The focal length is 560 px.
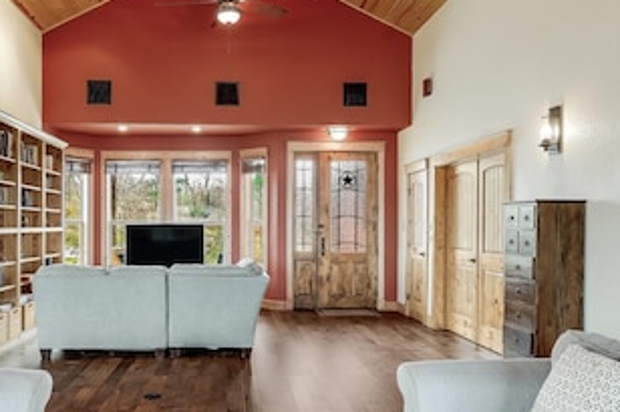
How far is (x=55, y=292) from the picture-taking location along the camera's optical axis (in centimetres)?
487

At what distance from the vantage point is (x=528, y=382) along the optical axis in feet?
8.23

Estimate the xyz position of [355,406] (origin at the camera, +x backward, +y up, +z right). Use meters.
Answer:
(-4.00, -1.44, 0.30)

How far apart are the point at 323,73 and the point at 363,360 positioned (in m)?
4.20

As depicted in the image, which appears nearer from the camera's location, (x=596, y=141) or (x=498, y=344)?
(x=596, y=141)

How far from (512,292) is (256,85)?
4.71 metres

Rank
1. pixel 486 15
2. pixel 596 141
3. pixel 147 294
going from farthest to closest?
pixel 486 15, pixel 147 294, pixel 596 141

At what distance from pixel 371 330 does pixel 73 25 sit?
5622 mm

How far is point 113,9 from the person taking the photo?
295 inches

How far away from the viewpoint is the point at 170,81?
7554mm

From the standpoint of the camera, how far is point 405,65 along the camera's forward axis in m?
8.12

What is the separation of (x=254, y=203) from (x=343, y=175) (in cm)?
141

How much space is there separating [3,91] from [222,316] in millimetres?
3549

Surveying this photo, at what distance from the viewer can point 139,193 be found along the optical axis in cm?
861

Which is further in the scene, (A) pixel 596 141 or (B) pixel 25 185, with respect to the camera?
(B) pixel 25 185

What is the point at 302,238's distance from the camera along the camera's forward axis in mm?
8397

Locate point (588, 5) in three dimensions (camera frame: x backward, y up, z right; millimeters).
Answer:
(-4262, 1405, 1922)

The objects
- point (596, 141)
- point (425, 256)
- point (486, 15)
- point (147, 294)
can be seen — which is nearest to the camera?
point (596, 141)

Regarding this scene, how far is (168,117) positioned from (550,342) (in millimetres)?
5500

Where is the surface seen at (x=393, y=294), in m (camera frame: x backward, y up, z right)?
(-8.38, -1.31, 1.17)

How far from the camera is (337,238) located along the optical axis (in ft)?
27.7

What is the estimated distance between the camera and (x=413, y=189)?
796 centimetres
